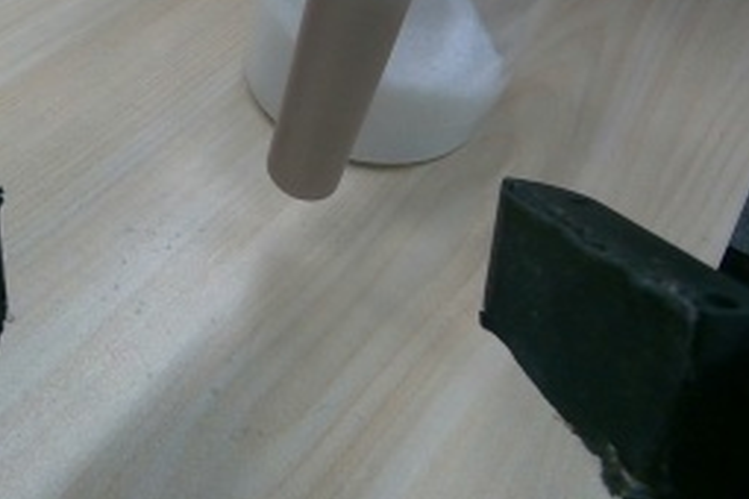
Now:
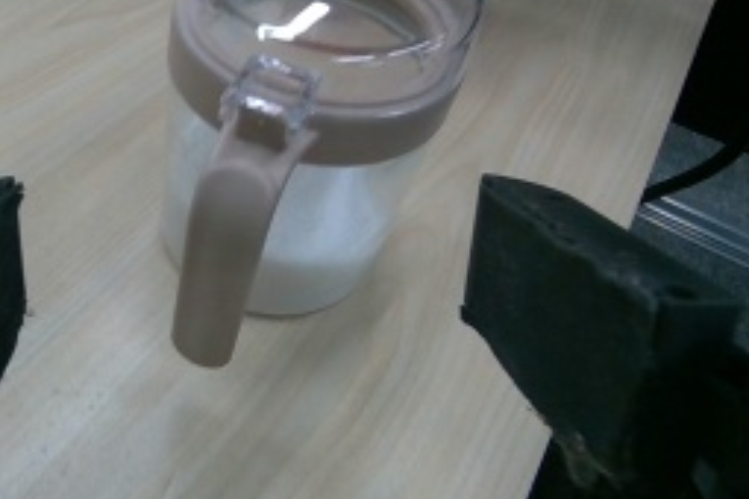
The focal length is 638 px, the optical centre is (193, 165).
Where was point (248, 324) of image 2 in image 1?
[343, 174]
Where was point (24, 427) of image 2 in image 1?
[95, 263]
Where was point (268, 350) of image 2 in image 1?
[368, 202]
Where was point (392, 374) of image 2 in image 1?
hidden
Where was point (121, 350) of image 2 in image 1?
[202, 193]
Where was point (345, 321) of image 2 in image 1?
[454, 176]
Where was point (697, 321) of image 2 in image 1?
on the gripper
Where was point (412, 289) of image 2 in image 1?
[532, 147]
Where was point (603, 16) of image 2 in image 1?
out of view
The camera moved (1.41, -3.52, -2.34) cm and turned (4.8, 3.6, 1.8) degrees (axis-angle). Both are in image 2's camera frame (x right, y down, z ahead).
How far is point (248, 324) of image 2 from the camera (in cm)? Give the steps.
Match in image 1: (343, 174)
Lens distortion: small
With the camera's turn undone = (343, 174) rotated by (-4.8, -3.6, -1.8) degrees = (303, 223)
Disparity in y = 223 - 324 = -101 px
Pixels from centre = 223 - 165 = 58 px
Depth = (focal length × move down - pixels from centre × move ahead) / disparity = (638 × (-3.52) - 58 × (-2.34)) / (-101) = (-2245.76 - (-135.72)) / (-101) = -2110.04 / (-101) = 20.9 cm
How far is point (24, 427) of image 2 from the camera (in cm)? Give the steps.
Match in image 1: (95, 263)
Lens distortion: small
With the camera's turn undone = (95, 263) rotated by (-4.8, -3.6, -1.8) degrees = (56, 324)
Disparity in y = 324 - 427 = -103 px
Pixels from centre = 324 - 165 = 159 px
Depth = (focal length × move down - pixels from centre × move ahead) / disparity = (638 × (-3.52) - 159 × (-2.34)) / (-103) = (-2245.76 - (-372.06)) / (-103) = -1873.7 / (-103) = 18.2 cm
